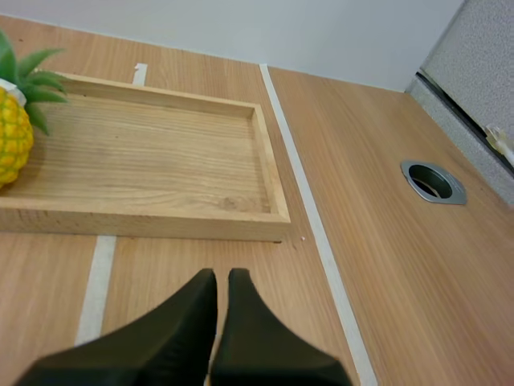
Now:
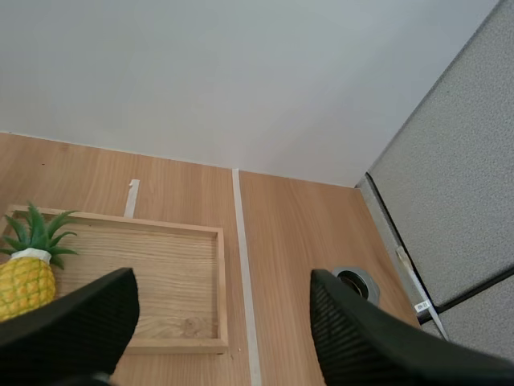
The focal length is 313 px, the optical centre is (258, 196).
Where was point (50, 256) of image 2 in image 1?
[24, 98]
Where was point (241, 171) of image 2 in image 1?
[270, 67]
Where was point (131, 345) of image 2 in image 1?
[151, 214]
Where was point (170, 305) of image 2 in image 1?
[201, 181]
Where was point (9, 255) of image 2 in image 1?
out of view
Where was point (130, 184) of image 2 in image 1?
[136, 67]
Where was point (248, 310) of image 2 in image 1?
[306, 197]
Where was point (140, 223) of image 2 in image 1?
[152, 92]
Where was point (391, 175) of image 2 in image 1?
[457, 59]
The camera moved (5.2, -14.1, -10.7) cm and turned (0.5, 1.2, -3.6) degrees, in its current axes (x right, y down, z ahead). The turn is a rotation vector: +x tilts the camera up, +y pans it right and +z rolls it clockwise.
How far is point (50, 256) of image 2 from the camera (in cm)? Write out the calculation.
Same point in image 1: (24, 98)
Lens distortion: small
Corrected for the turn = (24, 98) rotated by (-0.5, -1.2, 3.6) degrees = (21, 85)
Disparity in y = 85 - 256 = -171 px
Pixels from centre = 85 - 196 = -111 px
Depth = (focal length × move down - pixels from centre × move ahead) / disparity = (313 × (-14.1) - (-111) × (-10.7)) / (-171) = (-4413.3 - 1187.7) / (-171) = -5601 / (-171) = 32.8 cm
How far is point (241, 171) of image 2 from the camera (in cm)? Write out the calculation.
Same point in image 1: (270, 67)
Lens distortion: small
Corrected for the turn = (270, 67) rotated by (-0.5, -1.2, 3.6) degrees = (271, 71)
Disparity in y = 71 - 171 = -100 px
Pixels from centre = 71 - 196 = -125 px
Depth = (focal length × move down - pixels from centre × move ahead) / disparity = (313 × (-14.1) - (-125) × (-10.7)) / (-100) = (-4413.3 - 1337.5) / (-100) = -5750.8 / (-100) = 57.5 cm
